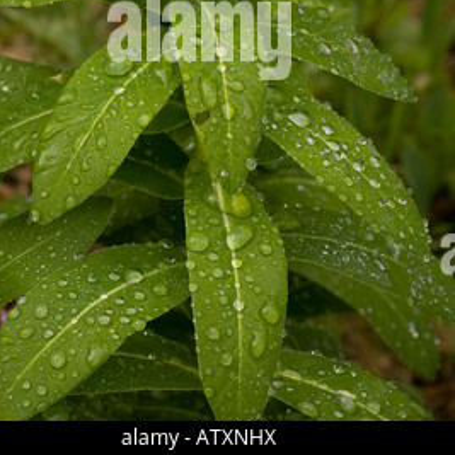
A ruler laid along the small green leaflet at <234, 293> would read about 2 inches.
From the viewpoint of this photo, the small green leaflet at <234, 293> is 11 inches away.
